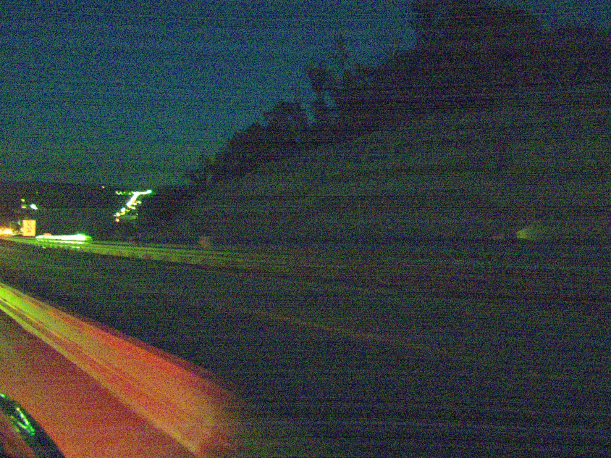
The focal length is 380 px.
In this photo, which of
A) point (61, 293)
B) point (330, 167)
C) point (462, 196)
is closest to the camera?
point (61, 293)

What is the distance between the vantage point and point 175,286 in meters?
11.1

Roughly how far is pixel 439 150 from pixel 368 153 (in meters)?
12.0

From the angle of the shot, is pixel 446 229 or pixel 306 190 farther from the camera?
pixel 306 190

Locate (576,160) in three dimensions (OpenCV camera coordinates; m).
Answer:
(29.68, -7.32, 40.38)

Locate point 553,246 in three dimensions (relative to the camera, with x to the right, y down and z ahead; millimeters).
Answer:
(25125, 1757, 37367)

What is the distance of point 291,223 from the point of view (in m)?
69.6

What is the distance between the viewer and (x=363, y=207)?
59.1 m

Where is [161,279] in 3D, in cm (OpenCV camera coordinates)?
(-469, 160, 1268)

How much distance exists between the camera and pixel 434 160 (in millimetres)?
51764

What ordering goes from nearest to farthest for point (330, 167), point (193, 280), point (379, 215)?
1. point (193, 280)
2. point (379, 215)
3. point (330, 167)

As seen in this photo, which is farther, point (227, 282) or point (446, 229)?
point (446, 229)

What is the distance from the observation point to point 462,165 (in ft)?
160

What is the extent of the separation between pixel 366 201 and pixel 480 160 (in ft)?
57.9

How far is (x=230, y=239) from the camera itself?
7684 cm

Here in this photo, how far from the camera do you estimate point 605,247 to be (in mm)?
34580

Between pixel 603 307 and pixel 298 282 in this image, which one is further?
pixel 298 282

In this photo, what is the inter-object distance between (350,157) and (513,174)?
25.5 meters

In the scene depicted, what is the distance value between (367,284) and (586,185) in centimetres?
4096

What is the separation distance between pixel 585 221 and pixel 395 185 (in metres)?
23.9

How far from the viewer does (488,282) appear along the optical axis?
8.84 metres

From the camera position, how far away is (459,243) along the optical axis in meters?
43.8

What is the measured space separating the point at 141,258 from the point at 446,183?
40.1 metres
